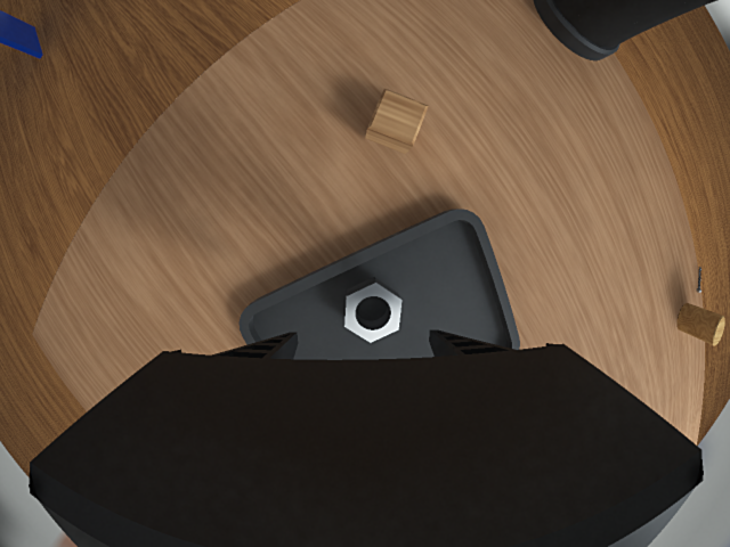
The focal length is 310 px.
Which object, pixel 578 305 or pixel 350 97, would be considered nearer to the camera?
pixel 350 97

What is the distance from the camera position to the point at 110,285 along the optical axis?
184 millimetres

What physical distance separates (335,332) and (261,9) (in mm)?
1339

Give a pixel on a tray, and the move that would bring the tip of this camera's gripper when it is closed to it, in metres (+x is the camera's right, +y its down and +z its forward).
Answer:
[420, 271], offset (0.036, -0.032, 0.044)

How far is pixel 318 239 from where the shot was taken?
0.187 metres

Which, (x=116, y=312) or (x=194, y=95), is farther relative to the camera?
(x=116, y=312)

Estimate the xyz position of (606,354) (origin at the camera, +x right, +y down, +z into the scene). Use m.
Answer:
(0.227, 0.077, 0.219)

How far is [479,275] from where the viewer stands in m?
0.194

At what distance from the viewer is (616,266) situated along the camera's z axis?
202mm

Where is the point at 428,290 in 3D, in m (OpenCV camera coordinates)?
(0.041, 0.011, 0.194)

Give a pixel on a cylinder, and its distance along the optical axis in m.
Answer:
[700,323], 0.184 m

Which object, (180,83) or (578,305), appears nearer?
(578,305)

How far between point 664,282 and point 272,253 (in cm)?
37.1

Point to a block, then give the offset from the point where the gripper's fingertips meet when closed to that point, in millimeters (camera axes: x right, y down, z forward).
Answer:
(396, 121), offset (18, -113, 3)

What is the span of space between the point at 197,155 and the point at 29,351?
7.593ft

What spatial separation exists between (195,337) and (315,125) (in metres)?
0.167

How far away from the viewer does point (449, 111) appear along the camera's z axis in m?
0.175

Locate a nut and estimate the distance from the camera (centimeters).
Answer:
(376,325), 18.6 centimeters

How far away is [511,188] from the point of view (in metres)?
0.187

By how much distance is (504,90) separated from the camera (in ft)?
0.568

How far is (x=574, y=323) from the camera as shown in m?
0.209
